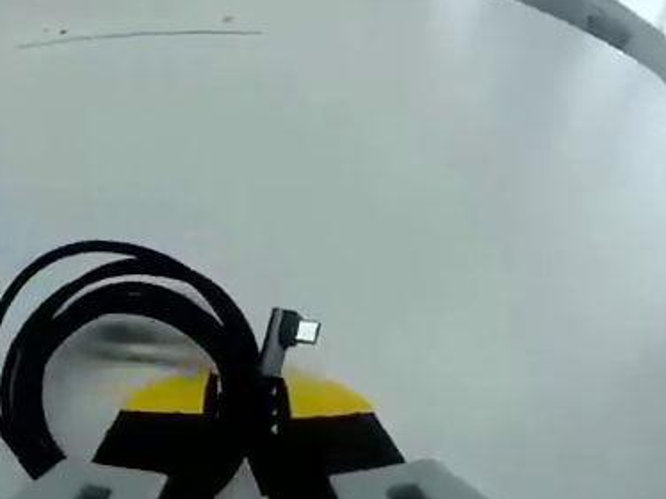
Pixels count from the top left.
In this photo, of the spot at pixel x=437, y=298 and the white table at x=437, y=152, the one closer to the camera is the spot at pixel x=437, y=298.
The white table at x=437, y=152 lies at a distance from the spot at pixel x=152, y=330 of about 21 cm.
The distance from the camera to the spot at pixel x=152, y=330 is 14 cm.
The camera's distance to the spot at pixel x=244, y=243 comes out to 18 cm.
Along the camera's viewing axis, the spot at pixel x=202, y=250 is 17 cm out.
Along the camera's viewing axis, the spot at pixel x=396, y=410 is 14 cm out.
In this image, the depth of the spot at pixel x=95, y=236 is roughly 16 cm.
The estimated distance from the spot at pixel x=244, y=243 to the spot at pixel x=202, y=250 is 2 cm.
